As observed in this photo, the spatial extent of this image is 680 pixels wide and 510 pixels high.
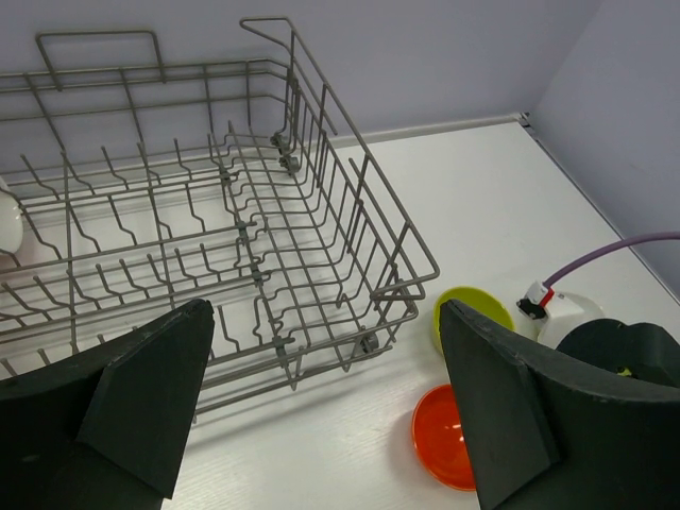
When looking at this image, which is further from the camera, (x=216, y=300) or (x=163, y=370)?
(x=216, y=300)

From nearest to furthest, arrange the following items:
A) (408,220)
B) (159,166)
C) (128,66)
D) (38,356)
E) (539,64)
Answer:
(408,220), (38,356), (128,66), (159,166), (539,64)

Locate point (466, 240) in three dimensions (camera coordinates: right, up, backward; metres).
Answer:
(0.205, 0.033, -0.686)

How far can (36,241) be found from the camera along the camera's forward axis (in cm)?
53.0

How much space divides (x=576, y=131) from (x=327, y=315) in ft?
2.196

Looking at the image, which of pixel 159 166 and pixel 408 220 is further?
pixel 159 166

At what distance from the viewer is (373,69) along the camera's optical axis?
68.7 cm

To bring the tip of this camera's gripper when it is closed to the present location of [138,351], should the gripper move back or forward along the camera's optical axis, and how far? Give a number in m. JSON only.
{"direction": "back", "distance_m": 0.053}

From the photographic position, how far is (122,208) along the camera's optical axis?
59.0 cm

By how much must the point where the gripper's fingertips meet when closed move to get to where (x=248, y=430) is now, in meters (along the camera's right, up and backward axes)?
(-0.102, -0.178, -0.323)

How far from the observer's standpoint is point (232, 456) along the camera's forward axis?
17.94 inches

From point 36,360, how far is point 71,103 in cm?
34.3

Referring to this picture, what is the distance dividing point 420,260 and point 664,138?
48.1 cm

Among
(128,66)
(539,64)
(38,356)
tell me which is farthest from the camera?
(539,64)

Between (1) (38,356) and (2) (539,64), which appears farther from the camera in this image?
(2) (539,64)

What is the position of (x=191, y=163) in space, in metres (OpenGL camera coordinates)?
(-0.242, 0.156, -0.663)

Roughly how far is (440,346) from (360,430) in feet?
0.504

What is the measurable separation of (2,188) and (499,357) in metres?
0.634

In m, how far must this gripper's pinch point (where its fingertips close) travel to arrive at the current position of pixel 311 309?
0.411

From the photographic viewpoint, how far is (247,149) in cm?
69.2

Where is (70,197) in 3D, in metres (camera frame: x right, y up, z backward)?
(-0.388, 0.091, -0.586)

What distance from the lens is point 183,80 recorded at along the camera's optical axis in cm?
58.8

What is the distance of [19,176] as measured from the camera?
23.35 inches

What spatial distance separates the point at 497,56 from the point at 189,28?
54.1 cm

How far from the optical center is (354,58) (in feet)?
2.158

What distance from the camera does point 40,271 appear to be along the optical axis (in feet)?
1.664

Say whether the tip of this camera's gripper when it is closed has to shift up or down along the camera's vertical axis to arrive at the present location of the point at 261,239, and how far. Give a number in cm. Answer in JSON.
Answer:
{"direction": "up", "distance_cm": 4.7}
